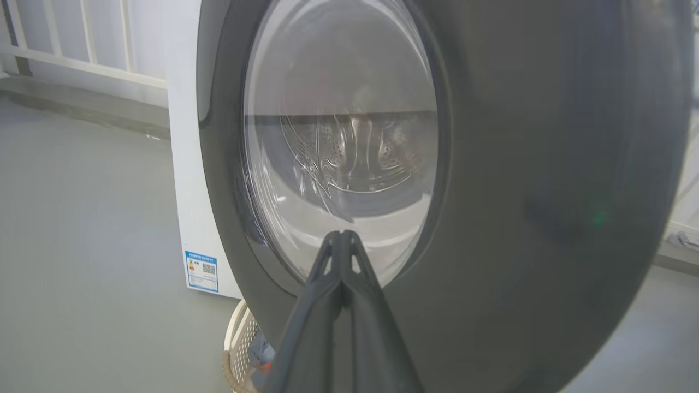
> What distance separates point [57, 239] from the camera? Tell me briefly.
I'd say 62.7 centimetres.
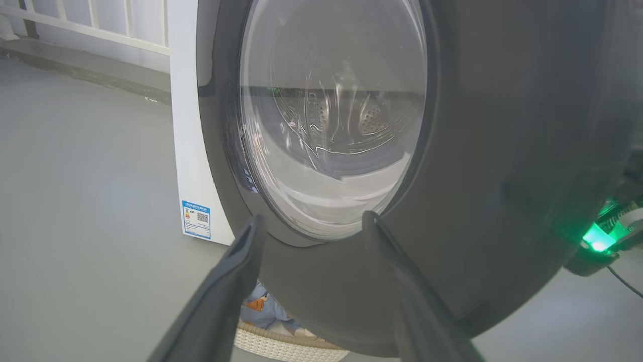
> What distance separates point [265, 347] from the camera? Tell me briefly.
I'd say 40.9 centimetres.
